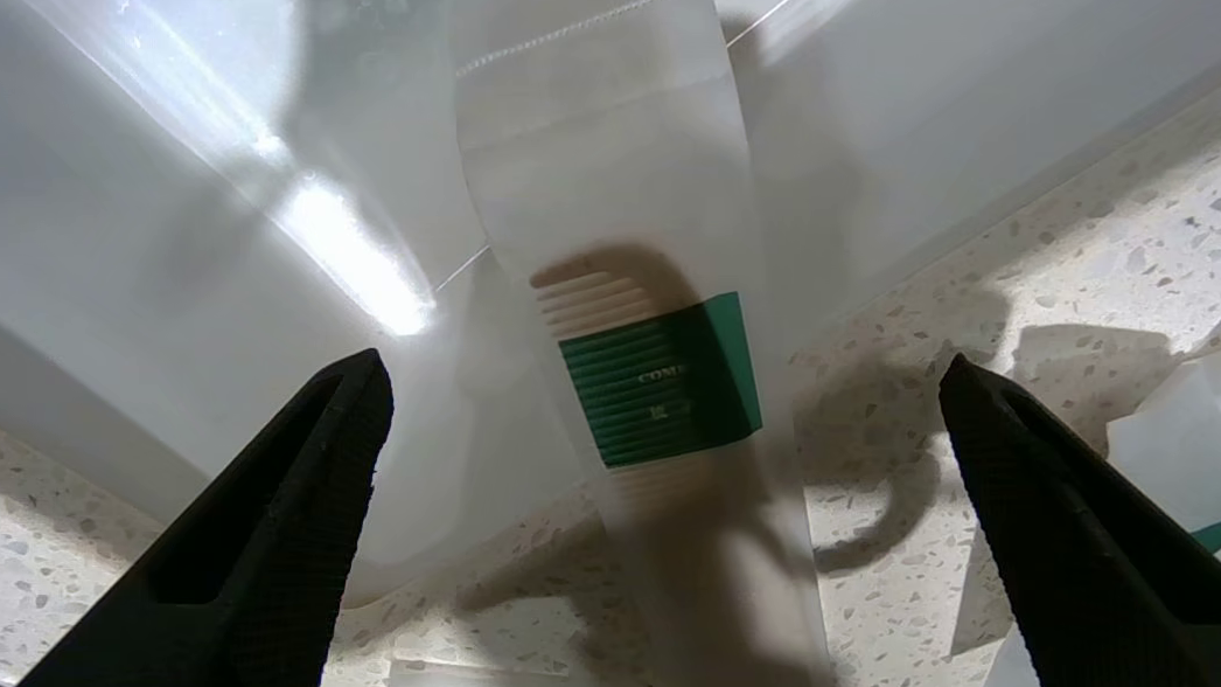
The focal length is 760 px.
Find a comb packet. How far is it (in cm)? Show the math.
Location: (663, 389)
Edge pixels: (552, 401), (782, 362)
Size in pixels = sqrt((782 - 552)**2 + (401 - 362)**2) = 233 px
Real size ~ 3.9 cm
Depth = focal length * real size / size in pixels = 760 * 3.9 / 233 = 12.7 cm
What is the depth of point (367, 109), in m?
0.222
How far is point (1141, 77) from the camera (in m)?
0.128
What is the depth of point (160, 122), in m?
0.197
